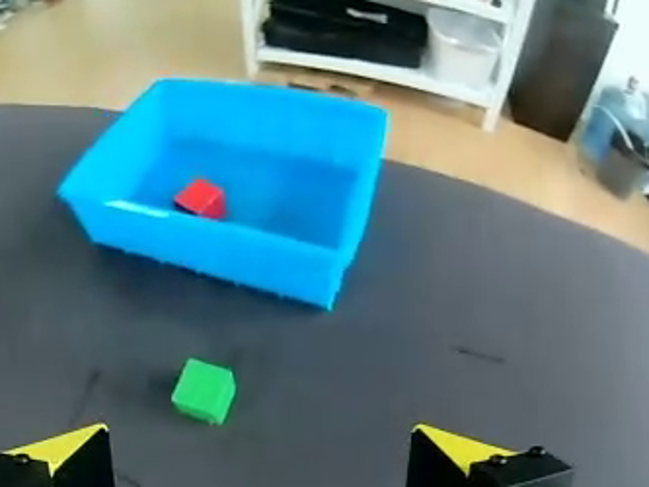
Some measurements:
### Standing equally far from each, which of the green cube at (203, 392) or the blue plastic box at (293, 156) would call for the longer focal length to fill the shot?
the green cube

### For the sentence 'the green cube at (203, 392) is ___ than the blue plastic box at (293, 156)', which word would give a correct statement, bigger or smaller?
smaller

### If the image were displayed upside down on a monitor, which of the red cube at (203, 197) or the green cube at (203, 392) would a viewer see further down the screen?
the red cube

